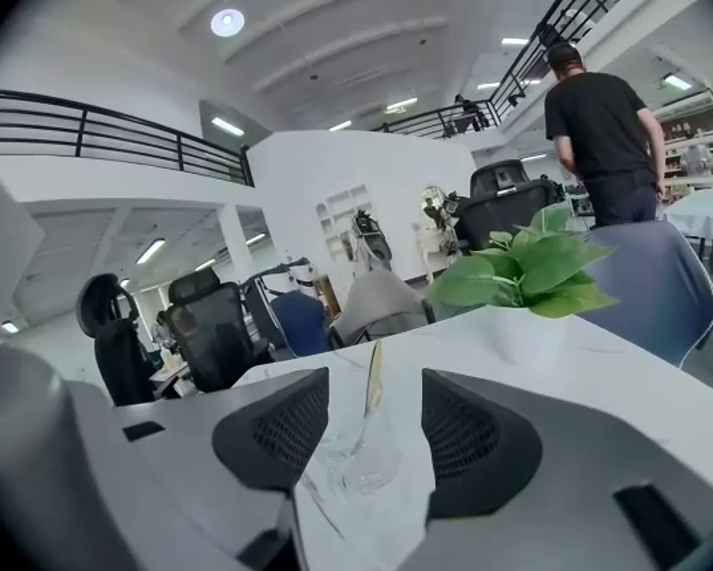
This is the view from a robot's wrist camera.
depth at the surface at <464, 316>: 374 mm.
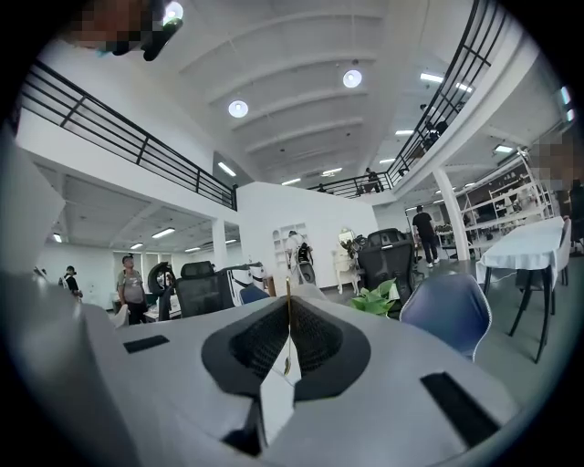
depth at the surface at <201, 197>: 2817 mm.
